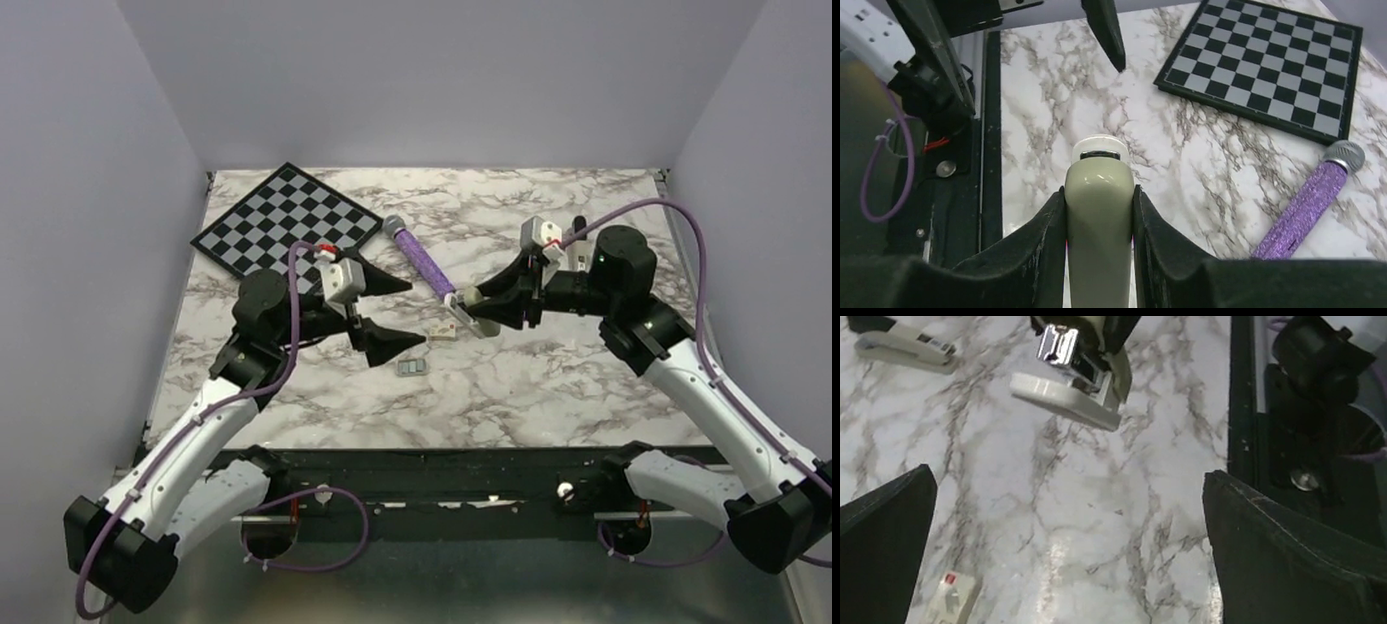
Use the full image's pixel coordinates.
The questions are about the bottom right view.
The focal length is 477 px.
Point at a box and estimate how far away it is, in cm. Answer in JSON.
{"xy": [949, 602], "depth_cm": 41.1}
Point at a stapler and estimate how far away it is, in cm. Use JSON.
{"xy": [1072, 362], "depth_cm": 19.2}
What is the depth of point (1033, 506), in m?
0.49
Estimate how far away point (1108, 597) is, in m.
0.43
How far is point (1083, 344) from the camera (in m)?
0.20
